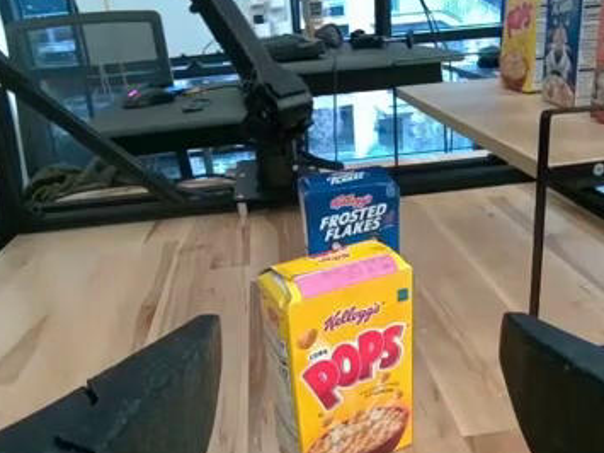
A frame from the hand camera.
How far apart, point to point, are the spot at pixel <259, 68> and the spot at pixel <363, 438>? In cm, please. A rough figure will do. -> around 52 cm
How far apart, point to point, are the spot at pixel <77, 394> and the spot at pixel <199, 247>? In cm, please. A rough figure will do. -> around 58 cm
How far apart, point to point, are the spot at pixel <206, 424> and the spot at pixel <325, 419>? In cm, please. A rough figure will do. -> around 21 cm
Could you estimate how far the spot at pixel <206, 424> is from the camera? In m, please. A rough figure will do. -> around 0.10 m
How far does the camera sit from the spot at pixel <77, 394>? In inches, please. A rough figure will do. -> around 3 in
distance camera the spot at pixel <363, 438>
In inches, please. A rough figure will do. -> around 12 in
